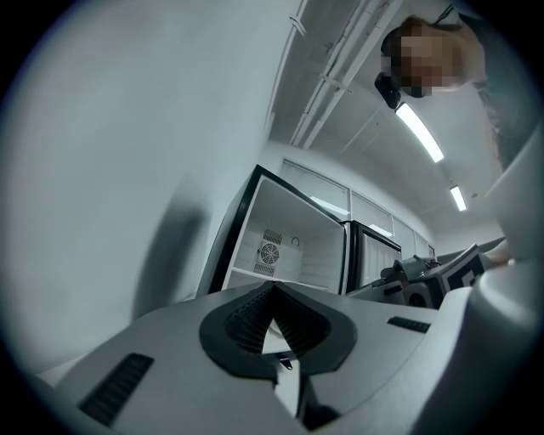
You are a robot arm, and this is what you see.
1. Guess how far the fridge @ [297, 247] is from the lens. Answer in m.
roughly 0.593m
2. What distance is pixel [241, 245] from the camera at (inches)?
roughly 18.3in
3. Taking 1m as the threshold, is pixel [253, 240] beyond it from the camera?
no
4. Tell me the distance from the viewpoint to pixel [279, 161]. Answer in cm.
roughly 160.0cm
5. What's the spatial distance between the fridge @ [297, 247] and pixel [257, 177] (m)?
roughly 0.401m
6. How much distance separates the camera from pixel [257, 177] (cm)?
roughly 31.6cm
